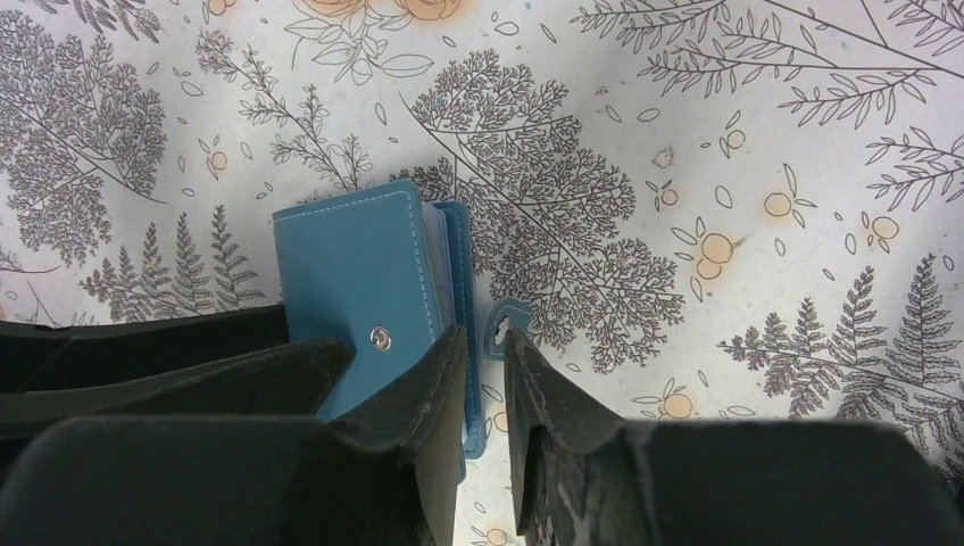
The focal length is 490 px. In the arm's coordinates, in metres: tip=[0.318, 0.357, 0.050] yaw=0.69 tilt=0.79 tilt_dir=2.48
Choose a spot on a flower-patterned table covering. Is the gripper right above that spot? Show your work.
Flower-patterned table covering: at (694, 152)
Spot straight below the gripper: (508, 314)
Gap right in the image ≈ 0.065 m
Gap up in the image ≈ 0.059 m
Image right, in the arm's axes = (cos(yaw), sin(yaw)) = (cos(0.69), sin(0.69)) = (0.771, 0.637)
Image up, in the arm's axes = (-sin(yaw), cos(yaw)) = (-0.637, 0.771)
Move = gap right × image right + gap up × image up = 0.065 × (0.771, 0.637) + 0.059 × (-0.637, 0.771) = (0.013, 0.087) m
New position = tip + move = (0.318, 0.357) + (0.013, 0.087) = (0.331, 0.444) m
Distance to move = √(0.013² + 0.087²) = 0.088 m
Lined up (within 0.02 m)? 0.088 ≥ 0.02, so no
